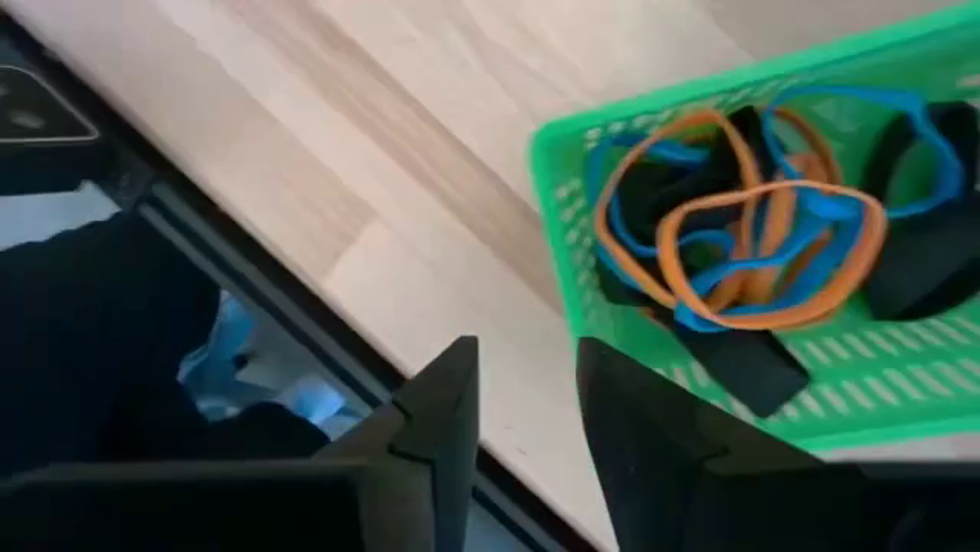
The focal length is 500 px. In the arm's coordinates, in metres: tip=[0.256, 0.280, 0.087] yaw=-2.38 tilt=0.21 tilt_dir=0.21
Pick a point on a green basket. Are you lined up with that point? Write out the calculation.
Green basket: at (893, 390)
Where the gripper would land: (557, 260)
Gap right in the picture ≈ 0.109 m
Gap up in the picture ≈ -0.029 m
Picture right, in the arm's axes = (cos(yaw), sin(yaw)) = (cos(-2.38), sin(-2.38)) = (-0.724, -0.690)
Picture up, in the arm's axes = (-sin(yaw), cos(yaw)) = (0.690, -0.724)
Move = gap right × picture right + gap up × picture up = 0.109 × (-0.724, -0.690) + (-0.029) × (0.690, -0.724) = (-0.099, -0.054) m
Goal = tip + move = (0.256, 0.280) + (-0.099, -0.054) = (0.157, 0.226) m
Distance to move = √((-0.099)² + (-0.054)²) = 0.113 m
Lined up (within 0.02 m)? 0.113 ≥ 0.02, so no
